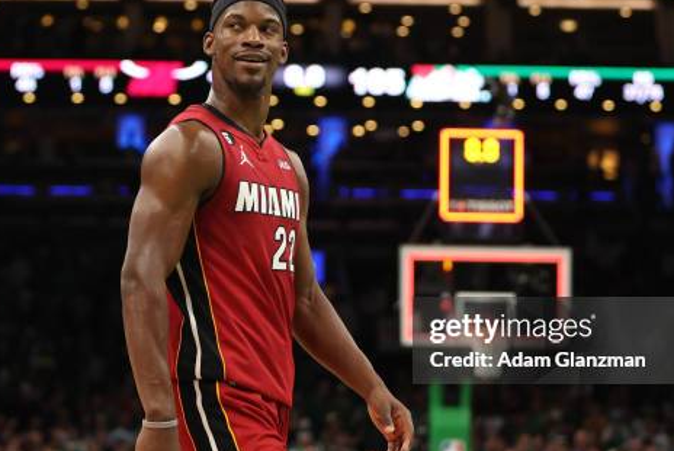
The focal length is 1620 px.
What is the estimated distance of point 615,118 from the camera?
26.6 meters

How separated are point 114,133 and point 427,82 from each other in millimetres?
7794

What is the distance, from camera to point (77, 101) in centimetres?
2629

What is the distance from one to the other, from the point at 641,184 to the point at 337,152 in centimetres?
567

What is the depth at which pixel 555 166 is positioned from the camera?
30226mm

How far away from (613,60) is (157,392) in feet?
77.6

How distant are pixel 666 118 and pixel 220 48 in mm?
22852

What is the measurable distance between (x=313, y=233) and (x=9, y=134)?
21.4ft

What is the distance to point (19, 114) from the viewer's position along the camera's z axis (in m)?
31.0

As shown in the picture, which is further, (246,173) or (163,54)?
(163,54)

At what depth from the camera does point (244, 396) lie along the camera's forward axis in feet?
15.6

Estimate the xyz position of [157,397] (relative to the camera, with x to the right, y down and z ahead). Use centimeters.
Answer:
(-49, 47, 445)

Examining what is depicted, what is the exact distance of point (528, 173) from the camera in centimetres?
3004

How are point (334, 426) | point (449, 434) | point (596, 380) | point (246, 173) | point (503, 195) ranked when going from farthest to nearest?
point (334, 426) > point (449, 434) > point (503, 195) > point (596, 380) > point (246, 173)

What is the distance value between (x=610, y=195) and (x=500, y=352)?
21.5 metres

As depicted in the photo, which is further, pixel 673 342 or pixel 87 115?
pixel 87 115

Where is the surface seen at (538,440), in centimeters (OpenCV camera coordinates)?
(276, 294, 2223)

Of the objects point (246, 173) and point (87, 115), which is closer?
point (246, 173)

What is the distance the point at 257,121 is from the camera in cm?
510

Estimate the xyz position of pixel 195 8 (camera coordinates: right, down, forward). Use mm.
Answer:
(-2745, -4208, 31458)

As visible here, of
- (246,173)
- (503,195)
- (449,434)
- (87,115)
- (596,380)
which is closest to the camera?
(246,173)

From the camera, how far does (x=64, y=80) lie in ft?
86.1

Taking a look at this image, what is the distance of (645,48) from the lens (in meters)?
31.9
